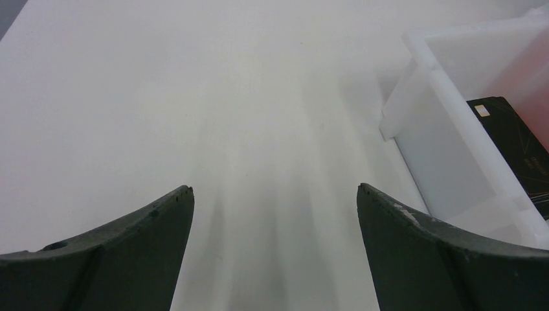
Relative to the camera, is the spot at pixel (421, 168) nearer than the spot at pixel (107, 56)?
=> yep
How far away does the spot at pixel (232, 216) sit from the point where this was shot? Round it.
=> The spot at pixel (232, 216) is at a depth of 20 centimeters.
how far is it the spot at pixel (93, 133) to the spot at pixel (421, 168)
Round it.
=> The distance of the spot at pixel (93, 133) from the spot at pixel (421, 168) is about 27 centimeters.
